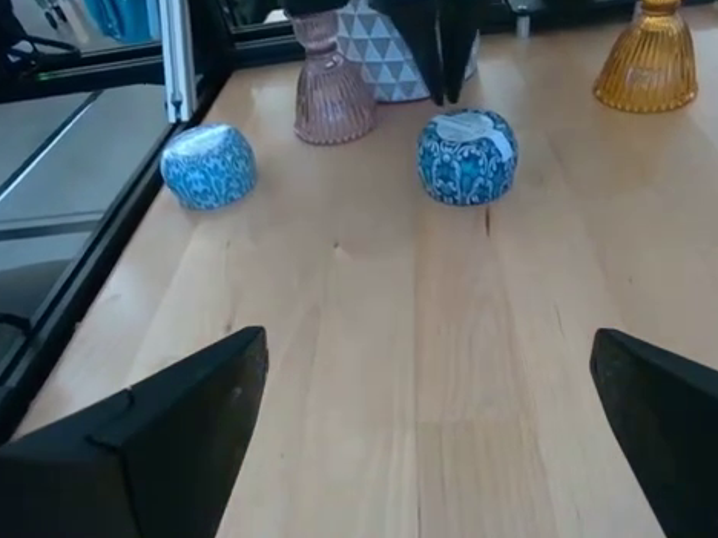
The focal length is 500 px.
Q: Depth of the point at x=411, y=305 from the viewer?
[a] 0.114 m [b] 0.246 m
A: b
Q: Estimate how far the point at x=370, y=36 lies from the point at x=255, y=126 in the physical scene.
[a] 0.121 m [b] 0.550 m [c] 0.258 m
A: a
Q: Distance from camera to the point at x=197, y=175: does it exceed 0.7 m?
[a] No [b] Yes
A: a
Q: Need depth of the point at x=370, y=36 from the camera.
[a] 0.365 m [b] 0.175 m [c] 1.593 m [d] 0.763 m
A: a
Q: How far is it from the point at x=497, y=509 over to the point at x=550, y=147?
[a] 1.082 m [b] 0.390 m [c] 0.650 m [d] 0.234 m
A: d
